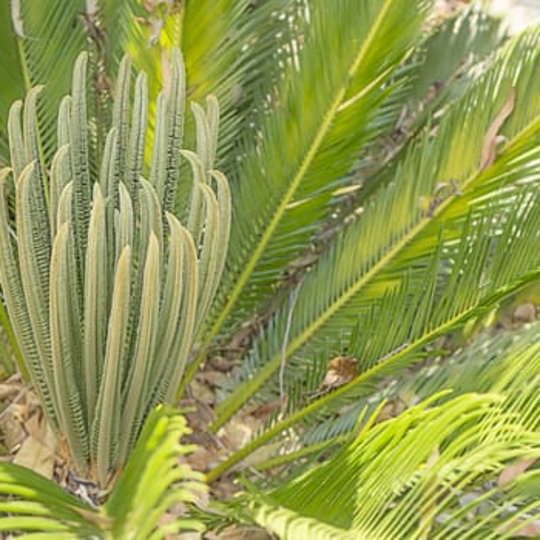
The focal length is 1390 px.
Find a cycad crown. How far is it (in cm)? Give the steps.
Pixel: (110, 259)
Endpoints: (94, 475), (122, 62)
Apparent span = sqrt((122 - 94)**2 + (475 - 62)**2) = 414 px
True span ~ 41.1 cm
Depth = focal length * true span / apparent span = 1390 * 41.1 / 414 = 138.0 cm
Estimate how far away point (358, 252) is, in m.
1.628
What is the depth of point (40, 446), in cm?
153.4
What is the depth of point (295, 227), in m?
1.641
